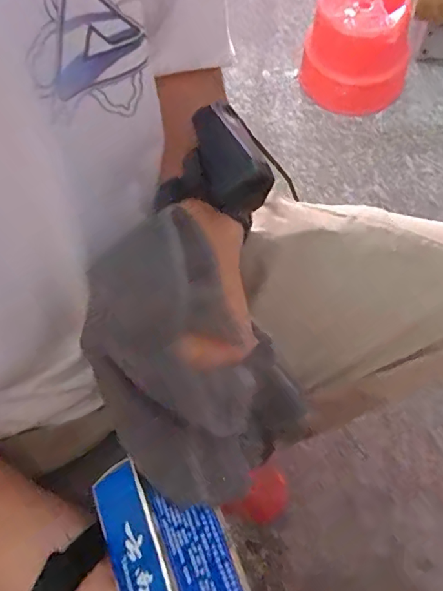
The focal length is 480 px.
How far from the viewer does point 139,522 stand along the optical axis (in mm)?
272

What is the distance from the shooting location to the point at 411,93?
122.1 centimetres

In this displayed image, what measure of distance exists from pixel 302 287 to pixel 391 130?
90.4 centimetres

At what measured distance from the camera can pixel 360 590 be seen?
79.6 centimetres

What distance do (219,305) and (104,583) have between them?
0.580 feet

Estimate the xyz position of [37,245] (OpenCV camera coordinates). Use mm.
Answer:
(-106, -28, 295)

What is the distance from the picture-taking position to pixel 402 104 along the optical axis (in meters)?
1.19

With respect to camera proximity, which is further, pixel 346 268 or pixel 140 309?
pixel 346 268

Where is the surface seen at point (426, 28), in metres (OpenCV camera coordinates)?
(0.509, -0.658, 1.157)

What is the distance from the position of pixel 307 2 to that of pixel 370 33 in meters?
0.43

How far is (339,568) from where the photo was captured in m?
0.82

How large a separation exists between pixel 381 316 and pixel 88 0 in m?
0.34

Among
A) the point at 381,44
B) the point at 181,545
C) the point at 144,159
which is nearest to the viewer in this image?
the point at 181,545

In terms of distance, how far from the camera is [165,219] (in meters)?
0.28

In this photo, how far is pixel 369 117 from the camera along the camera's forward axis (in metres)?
1.19

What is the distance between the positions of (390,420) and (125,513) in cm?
77.1

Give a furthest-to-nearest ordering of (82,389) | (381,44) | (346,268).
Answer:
(381,44) > (346,268) > (82,389)

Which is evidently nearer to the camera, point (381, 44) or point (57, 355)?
point (57, 355)

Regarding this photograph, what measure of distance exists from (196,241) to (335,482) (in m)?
0.74

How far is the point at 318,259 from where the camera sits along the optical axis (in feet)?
1.42

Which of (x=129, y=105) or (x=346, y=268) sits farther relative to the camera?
(x=346, y=268)

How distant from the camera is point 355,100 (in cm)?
118.7

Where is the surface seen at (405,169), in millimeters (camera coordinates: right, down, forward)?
(452, -307, 1139)
